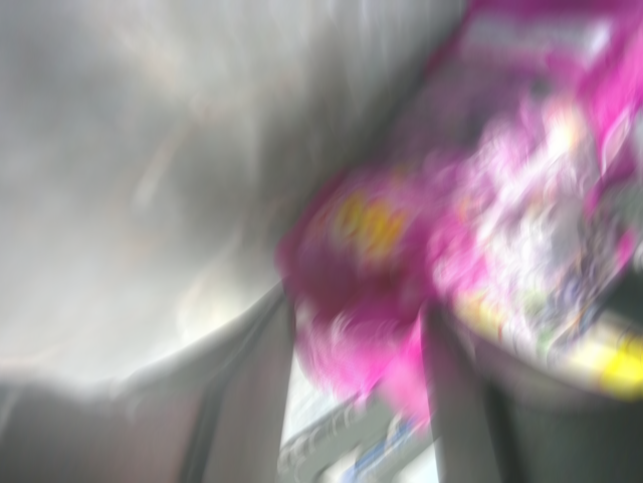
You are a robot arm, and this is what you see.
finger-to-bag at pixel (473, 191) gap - 52mm
